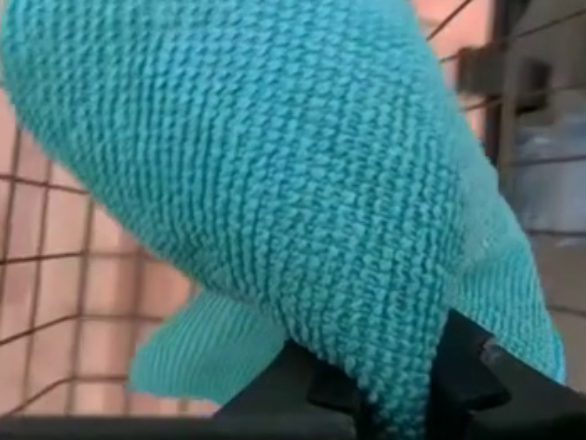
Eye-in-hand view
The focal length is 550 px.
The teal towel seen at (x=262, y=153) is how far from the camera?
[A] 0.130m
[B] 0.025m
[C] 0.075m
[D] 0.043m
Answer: C
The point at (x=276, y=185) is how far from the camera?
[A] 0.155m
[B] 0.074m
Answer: B
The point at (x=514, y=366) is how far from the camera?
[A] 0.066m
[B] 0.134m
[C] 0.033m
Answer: A
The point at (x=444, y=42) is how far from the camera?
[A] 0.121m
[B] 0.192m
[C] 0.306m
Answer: C
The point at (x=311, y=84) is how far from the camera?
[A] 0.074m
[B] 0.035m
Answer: A
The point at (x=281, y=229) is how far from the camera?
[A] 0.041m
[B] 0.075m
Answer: B
